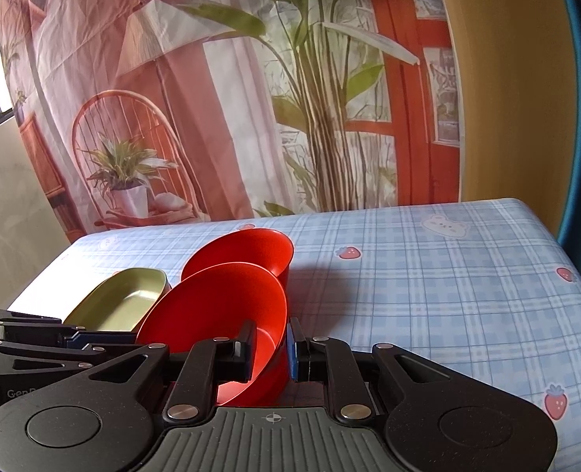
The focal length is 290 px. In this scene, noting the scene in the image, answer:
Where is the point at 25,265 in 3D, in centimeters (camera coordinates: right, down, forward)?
(-114.6, 10.7, 89.5)

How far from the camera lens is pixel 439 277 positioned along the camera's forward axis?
10.84 inches

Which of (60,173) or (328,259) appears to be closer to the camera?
(328,259)

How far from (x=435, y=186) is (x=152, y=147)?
553 millimetres

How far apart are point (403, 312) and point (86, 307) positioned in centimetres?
36.0

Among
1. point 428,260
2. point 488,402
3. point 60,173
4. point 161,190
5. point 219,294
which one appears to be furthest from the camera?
point 60,173

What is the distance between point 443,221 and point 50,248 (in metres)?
1.404

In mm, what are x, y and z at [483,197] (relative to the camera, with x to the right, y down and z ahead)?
(326, -70, 419)

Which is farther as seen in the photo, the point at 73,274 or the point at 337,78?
the point at 73,274

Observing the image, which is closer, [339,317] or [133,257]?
[339,317]

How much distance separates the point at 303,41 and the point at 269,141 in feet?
0.615

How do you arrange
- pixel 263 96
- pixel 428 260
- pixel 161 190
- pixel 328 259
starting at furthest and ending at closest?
pixel 161 190 → pixel 263 96 → pixel 328 259 → pixel 428 260

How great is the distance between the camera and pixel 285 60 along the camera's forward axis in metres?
0.405

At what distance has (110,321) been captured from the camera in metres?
0.301

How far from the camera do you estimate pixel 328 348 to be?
0.287 ft

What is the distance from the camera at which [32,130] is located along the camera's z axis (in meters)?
0.650

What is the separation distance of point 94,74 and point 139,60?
16.0 centimetres

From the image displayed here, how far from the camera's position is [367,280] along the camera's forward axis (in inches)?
11.74

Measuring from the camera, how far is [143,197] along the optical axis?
655mm

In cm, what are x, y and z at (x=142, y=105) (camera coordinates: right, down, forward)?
(-29.7, -27.6, 51.2)

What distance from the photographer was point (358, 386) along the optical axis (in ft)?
0.212

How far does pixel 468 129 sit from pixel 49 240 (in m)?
1.459

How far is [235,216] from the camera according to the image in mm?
619
